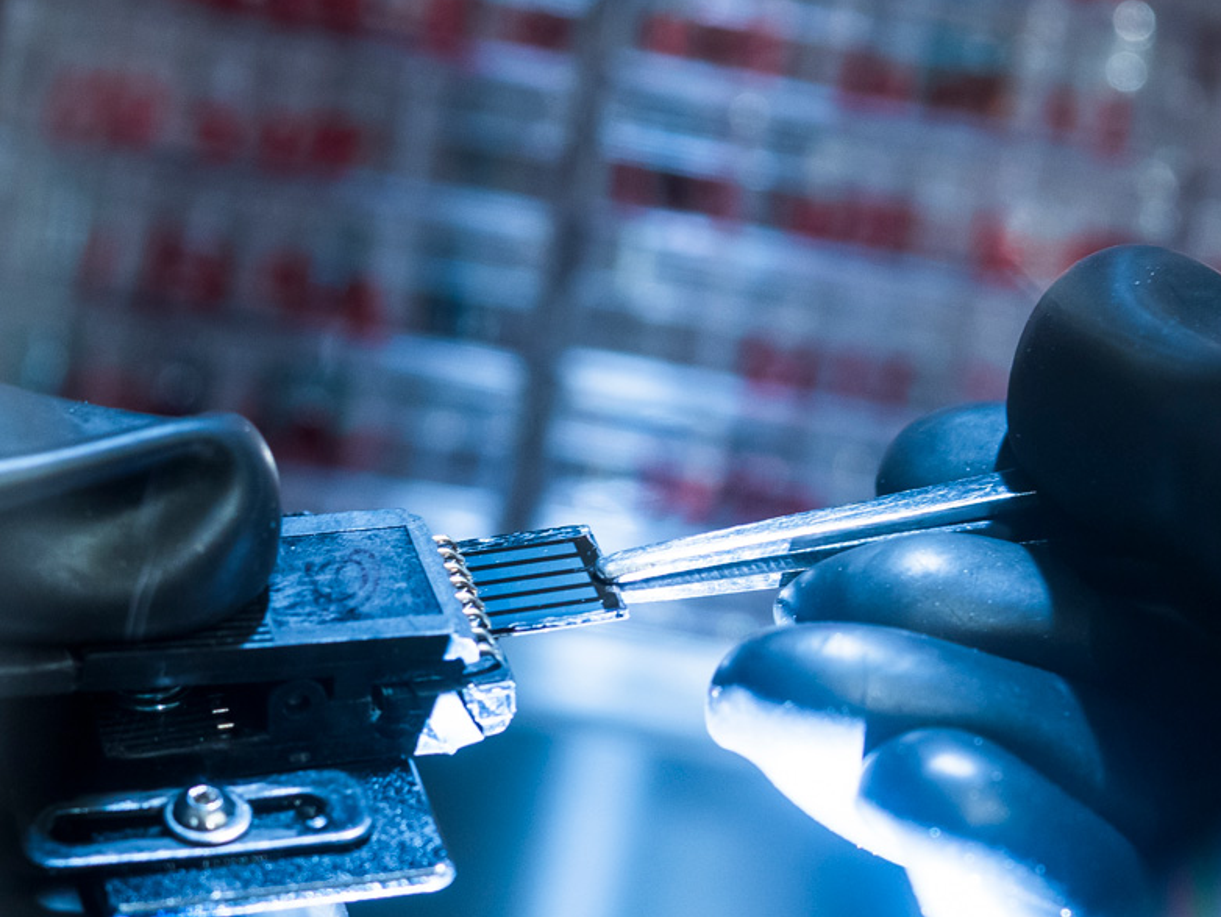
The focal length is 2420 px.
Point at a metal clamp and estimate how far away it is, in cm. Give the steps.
Pixel: (200, 824)
Endpoints: (24, 841), (369, 808)
Span in the image = √((369 − 24)² + (841 − 808)²) = 347 px
True span ≈ 3.2 cm
Depth = focal length × true span / span in the image = 2420 × 3.2 / 347 = 22.3 cm
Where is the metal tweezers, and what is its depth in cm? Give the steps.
Pixel: (711, 558)
Endpoints: (475, 594), (1035, 499)
Span in the image = √((1035 − 475)² + (594 − 499)²) = 568 px
True span ≈ 6.1 cm
Depth = focal length × true span / span in the image = 2420 × 6.1 / 568 = 26.0 cm
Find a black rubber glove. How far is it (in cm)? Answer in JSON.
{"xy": [1182, 616], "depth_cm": 26.1}
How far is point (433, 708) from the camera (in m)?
0.239
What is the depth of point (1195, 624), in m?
0.260
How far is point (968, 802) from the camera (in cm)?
23.6
